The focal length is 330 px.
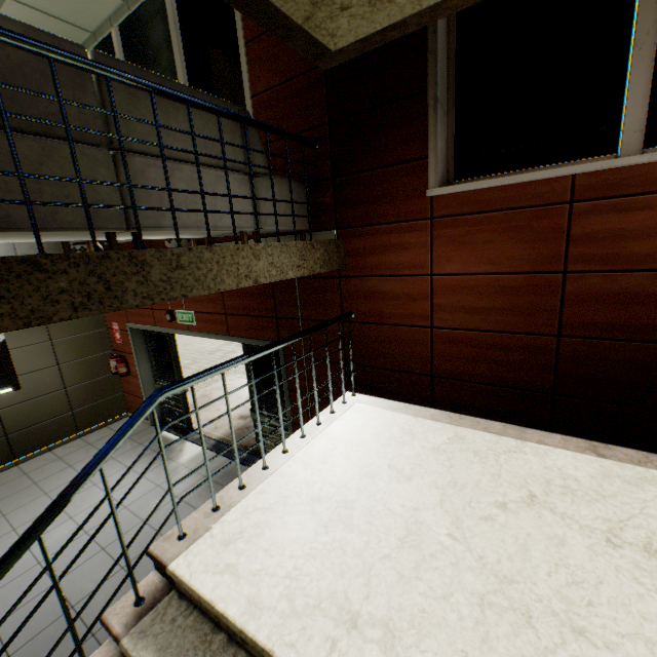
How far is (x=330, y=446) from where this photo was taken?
287 centimetres

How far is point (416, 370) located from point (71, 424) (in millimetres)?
7168

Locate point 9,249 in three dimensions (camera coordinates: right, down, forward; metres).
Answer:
(-4.98, -1.23, 5.13)

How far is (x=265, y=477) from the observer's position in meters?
2.53

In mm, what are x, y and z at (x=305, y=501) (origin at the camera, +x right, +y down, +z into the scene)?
(-159, 1192, 2264)

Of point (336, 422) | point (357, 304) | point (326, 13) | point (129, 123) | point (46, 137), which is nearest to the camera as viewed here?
point (46, 137)

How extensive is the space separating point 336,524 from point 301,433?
1108 millimetres

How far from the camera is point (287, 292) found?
13.3 feet

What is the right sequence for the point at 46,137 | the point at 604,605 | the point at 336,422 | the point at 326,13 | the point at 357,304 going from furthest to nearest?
the point at 357,304 > the point at 336,422 > the point at 326,13 > the point at 46,137 > the point at 604,605

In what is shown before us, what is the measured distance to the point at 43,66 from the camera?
165 cm

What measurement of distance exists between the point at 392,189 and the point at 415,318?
4.05ft

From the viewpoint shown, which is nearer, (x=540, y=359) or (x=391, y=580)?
(x=391, y=580)

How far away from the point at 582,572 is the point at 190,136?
11.5 feet

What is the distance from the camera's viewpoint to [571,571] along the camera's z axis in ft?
5.45

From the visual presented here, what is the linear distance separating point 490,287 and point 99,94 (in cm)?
300

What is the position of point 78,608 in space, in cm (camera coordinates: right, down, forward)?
(-261, 292, 342)

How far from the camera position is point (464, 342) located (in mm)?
3020

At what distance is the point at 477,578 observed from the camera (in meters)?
1.66

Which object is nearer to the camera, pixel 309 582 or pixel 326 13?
pixel 309 582

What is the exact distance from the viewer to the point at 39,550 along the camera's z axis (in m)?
4.16

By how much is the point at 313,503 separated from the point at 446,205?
2.58 meters

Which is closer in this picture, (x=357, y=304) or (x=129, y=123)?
(x=129, y=123)

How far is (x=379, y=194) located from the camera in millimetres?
3123
